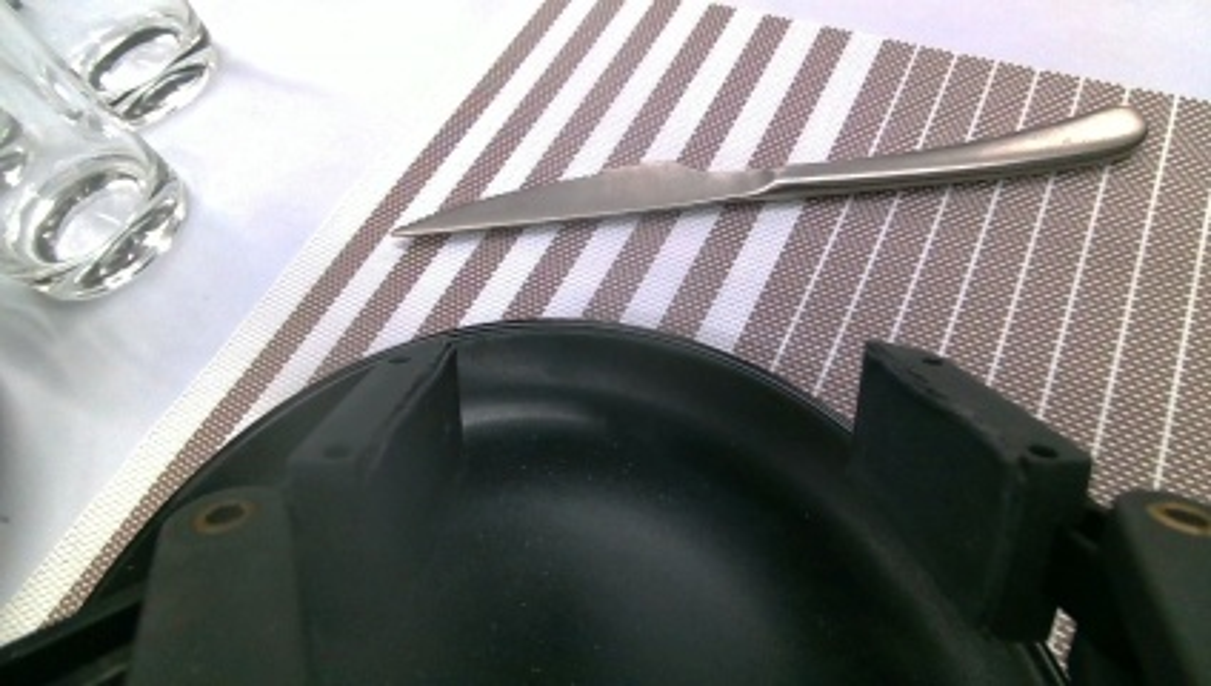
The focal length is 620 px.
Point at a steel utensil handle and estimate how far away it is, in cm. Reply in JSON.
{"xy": [1095, 135], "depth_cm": 18.1}
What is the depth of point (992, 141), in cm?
18.8
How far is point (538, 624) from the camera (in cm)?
14.2
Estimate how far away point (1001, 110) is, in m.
0.197
